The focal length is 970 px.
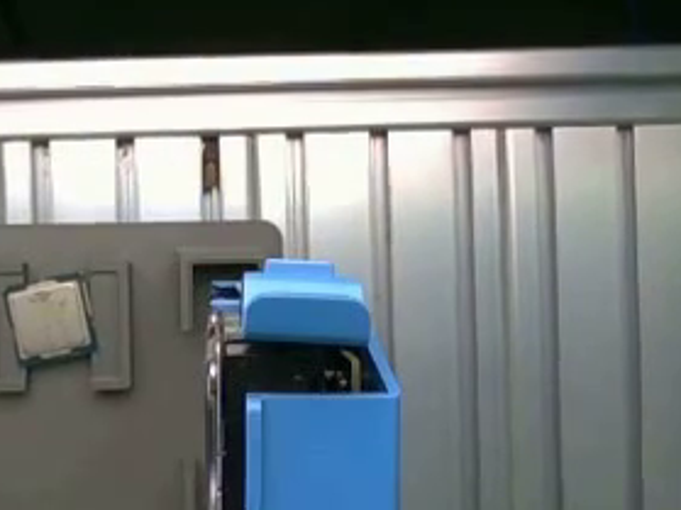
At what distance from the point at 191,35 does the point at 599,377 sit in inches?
34.41

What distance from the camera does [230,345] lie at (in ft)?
0.433

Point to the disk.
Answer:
[306, 438]

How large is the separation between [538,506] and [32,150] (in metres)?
0.295

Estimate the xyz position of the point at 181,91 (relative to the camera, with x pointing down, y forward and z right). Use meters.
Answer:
(-0.077, 0.451, -0.075)

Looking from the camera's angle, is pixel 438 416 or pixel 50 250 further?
pixel 438 416

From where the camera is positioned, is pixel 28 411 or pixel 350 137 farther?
pixel 350 137

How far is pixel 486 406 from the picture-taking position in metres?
0.473

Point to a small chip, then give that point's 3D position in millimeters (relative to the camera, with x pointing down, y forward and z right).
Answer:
[50, 320], at (30, 421, -130)

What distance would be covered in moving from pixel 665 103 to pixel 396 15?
0.844 meters

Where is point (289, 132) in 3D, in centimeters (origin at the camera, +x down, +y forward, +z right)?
(-5.8, 46.1, -2.5)

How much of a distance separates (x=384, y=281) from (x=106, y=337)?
0.133m

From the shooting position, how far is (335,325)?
0.434ft

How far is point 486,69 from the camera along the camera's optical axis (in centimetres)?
46.9

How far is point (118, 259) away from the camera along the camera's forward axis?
1.429 ft

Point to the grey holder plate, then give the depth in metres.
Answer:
(15, 462), 0.430 metres

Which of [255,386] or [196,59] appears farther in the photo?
[196,59]

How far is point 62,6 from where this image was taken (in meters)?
1.213

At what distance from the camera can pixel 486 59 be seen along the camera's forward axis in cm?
47.0

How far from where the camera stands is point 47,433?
16.99 inches
